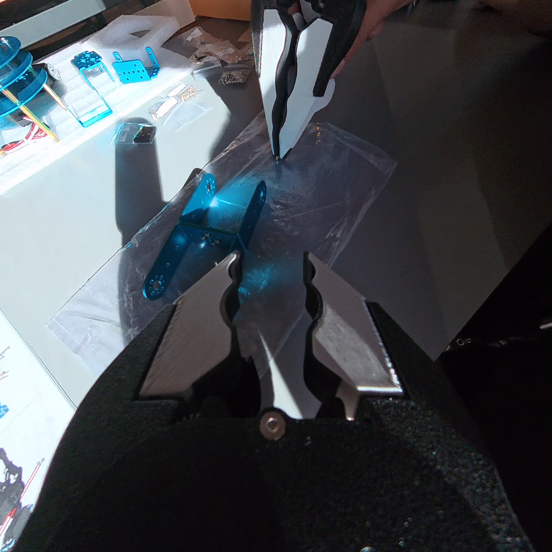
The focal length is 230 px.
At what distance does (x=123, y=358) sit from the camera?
7.1 centimetres

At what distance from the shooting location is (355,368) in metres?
0.068

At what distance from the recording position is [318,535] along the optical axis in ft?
0.124

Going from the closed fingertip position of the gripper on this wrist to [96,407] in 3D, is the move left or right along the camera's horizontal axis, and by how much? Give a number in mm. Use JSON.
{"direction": "left", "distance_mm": 45}

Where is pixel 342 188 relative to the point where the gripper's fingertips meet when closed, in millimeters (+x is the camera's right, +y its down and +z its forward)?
(63, -68, 66)

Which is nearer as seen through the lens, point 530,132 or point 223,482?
point 223,482

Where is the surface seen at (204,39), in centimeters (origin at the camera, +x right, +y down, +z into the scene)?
(-11.5, -37.9, 37.2)

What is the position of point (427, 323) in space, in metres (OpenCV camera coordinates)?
(0.106, 0.033, 0.162)

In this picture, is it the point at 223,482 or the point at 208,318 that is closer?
the point at 223,482

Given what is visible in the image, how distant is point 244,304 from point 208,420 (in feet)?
0.430

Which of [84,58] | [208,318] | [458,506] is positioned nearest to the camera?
[458,506]

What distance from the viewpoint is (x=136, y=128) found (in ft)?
0.968

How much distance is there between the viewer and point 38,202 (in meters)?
0.260

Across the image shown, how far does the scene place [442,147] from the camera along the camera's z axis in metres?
0.225

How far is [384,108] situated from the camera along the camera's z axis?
0.257 metres

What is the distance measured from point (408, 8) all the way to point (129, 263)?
523 millimetres

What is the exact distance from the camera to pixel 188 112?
0.298 m

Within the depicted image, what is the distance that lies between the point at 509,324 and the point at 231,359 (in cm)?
17.3

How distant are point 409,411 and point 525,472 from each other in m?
0.137

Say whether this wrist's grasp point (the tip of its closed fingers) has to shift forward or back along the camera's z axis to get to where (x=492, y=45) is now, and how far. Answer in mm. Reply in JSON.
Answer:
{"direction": "forward", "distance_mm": 129}

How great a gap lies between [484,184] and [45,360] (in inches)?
15.45

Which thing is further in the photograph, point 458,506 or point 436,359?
point 436,359

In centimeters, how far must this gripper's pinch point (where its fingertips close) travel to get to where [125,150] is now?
26.2

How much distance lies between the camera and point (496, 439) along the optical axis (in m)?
0.134

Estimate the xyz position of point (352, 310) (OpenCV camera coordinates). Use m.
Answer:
(0.029, 0.013, 0.089)

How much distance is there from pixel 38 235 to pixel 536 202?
1.511ft

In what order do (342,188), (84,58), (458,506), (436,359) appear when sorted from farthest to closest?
1. (84,58)
2. (342,188)
3. (436,359)
4. (458,506)
